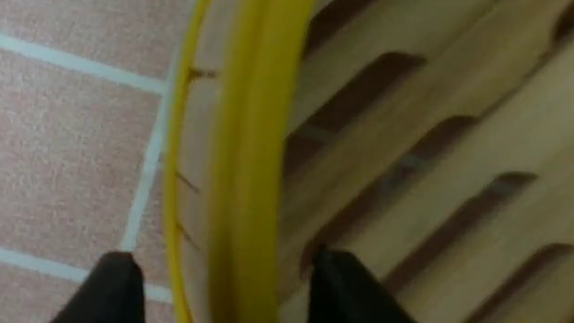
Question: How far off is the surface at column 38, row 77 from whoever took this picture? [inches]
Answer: 5.8

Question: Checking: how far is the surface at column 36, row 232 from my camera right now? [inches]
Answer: 5.9

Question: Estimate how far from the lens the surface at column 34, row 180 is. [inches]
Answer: 5.8

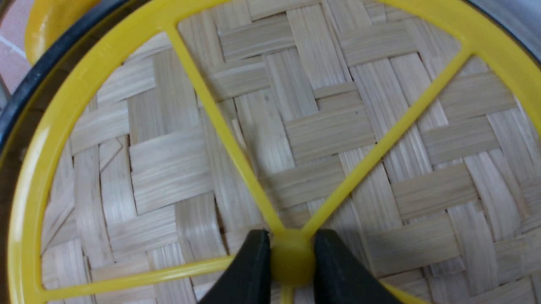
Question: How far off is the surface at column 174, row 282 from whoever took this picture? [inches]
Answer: 4.9

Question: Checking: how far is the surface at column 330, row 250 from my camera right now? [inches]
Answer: 3.9

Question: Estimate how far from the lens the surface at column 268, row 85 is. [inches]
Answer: 5.3

